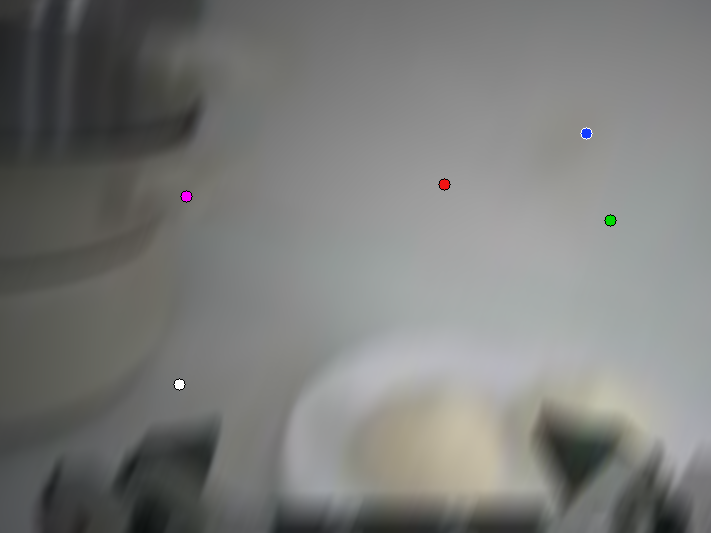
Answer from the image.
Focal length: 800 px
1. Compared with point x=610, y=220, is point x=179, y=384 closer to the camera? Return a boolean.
True
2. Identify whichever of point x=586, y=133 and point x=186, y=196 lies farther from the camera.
Point x=586, y=133
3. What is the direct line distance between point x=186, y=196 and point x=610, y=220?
~43.2 centimeters
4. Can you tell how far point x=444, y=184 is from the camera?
~71.1 centimeters
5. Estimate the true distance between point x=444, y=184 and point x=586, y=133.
~12.9 centimeters
